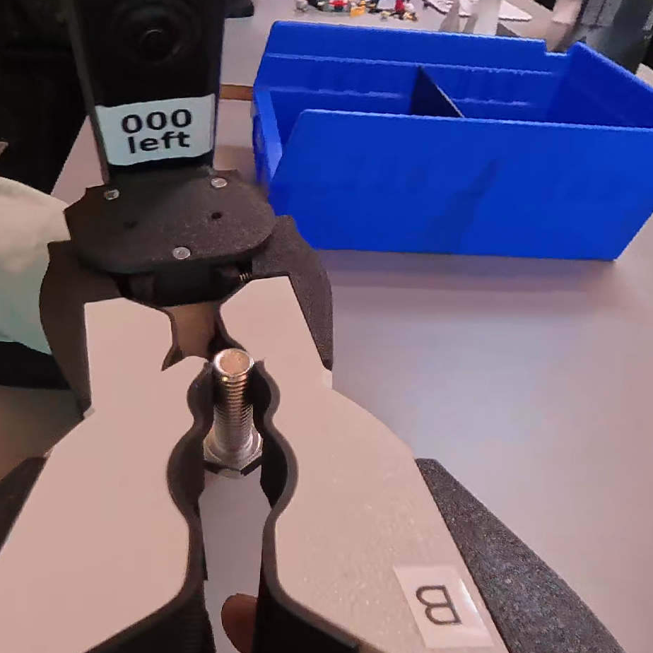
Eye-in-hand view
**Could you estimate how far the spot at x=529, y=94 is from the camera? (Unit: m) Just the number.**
0.606

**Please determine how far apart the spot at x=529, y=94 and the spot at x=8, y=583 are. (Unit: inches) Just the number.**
25.0

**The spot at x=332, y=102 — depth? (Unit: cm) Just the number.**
57.2

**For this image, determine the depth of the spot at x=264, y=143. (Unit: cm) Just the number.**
45.2

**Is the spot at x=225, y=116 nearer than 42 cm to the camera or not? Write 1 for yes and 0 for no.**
0

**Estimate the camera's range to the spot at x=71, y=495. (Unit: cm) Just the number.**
7.9

